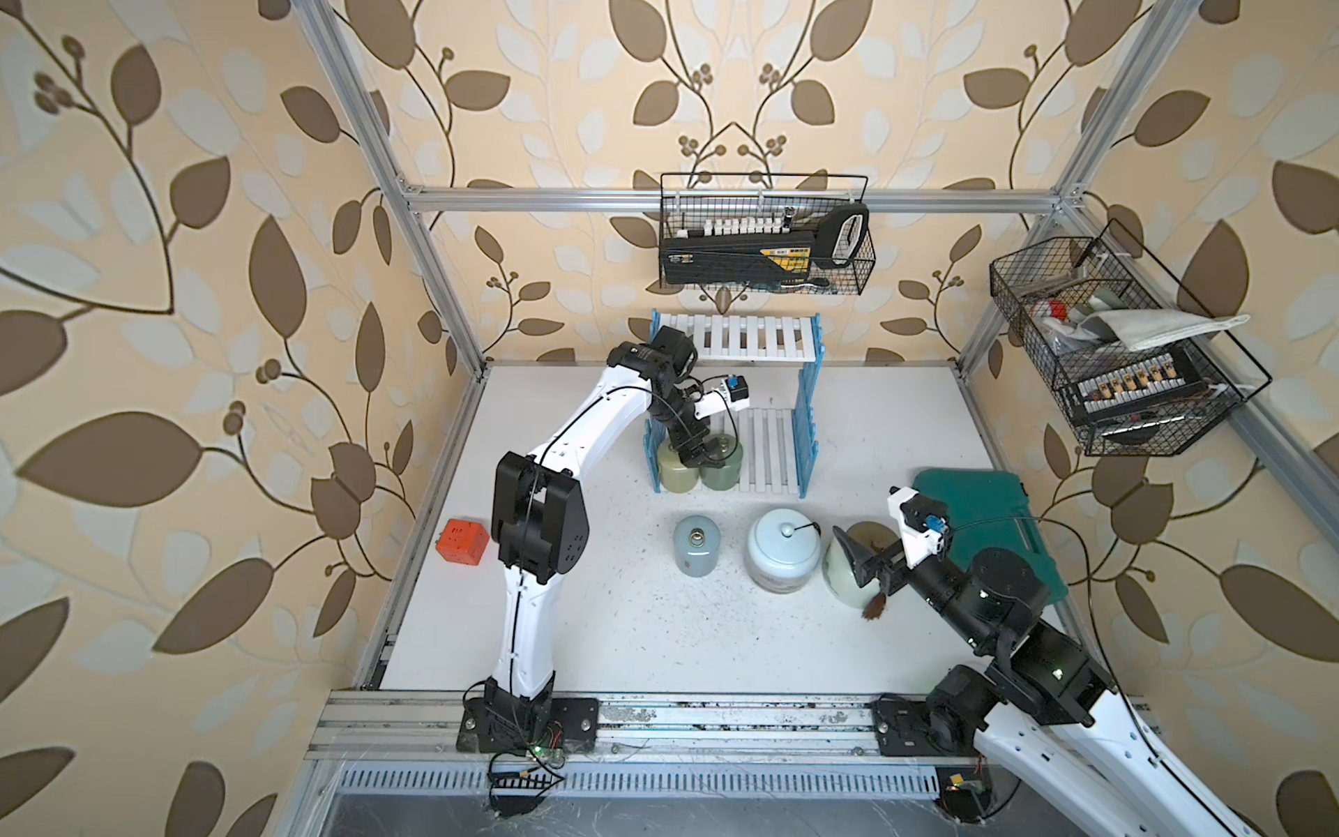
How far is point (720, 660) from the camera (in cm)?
81.8
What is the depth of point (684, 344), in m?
0.772
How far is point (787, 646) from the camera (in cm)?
84.1
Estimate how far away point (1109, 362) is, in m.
0.717
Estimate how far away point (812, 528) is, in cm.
84.1
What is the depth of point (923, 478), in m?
0.986
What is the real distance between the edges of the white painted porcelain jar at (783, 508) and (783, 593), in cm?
13.5
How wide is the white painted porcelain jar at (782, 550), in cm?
12.0
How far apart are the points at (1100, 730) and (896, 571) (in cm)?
21.8
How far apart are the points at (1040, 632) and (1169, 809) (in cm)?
15.7
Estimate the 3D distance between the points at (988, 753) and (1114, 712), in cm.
19.7
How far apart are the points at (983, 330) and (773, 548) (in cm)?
75.0
